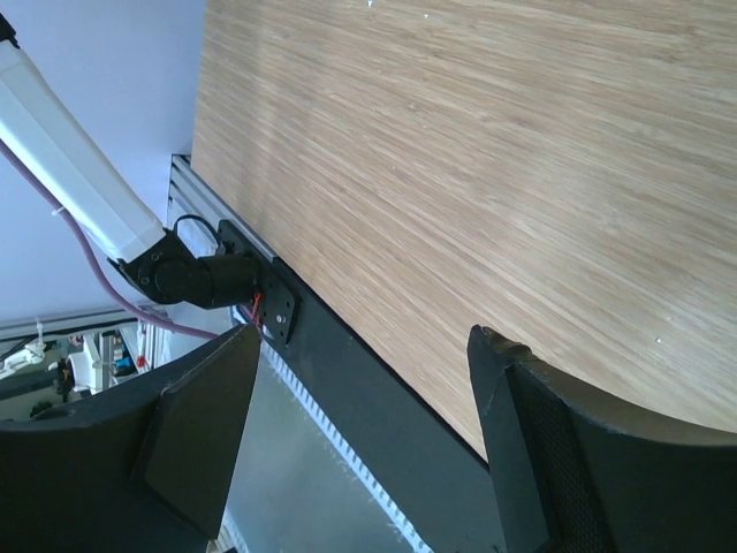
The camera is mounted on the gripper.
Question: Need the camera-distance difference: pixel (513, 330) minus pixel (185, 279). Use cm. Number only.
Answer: -17

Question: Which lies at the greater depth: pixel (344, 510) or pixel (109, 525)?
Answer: pixel (344, 510)

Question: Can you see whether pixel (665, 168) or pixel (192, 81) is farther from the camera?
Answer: pixel (192, 81)

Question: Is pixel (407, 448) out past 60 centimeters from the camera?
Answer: Nope

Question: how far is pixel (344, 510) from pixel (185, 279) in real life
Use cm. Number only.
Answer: 29

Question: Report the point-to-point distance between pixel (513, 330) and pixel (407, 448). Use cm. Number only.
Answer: 16

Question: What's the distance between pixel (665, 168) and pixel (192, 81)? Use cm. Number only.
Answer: 67

